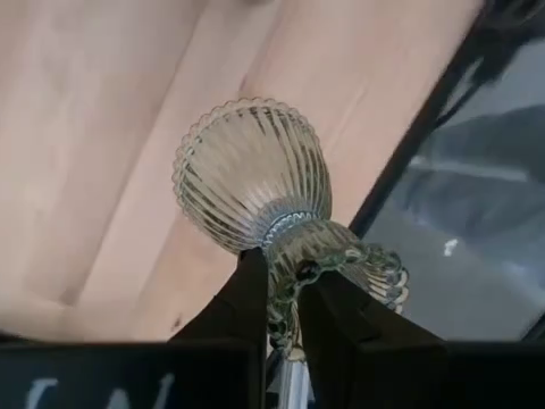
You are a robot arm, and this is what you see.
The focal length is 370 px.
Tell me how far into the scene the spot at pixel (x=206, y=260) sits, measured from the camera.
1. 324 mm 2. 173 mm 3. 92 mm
1
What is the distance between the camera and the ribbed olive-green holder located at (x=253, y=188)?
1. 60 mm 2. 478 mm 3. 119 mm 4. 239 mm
3
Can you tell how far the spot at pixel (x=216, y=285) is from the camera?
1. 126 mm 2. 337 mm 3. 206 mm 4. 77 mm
2
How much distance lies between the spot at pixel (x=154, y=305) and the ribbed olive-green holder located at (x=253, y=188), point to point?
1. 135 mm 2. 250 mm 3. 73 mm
2
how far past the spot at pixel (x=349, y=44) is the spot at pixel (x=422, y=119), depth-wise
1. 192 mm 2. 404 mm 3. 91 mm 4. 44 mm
4
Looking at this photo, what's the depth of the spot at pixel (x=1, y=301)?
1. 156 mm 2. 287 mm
2
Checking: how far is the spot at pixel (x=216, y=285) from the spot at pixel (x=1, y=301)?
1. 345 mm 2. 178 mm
2
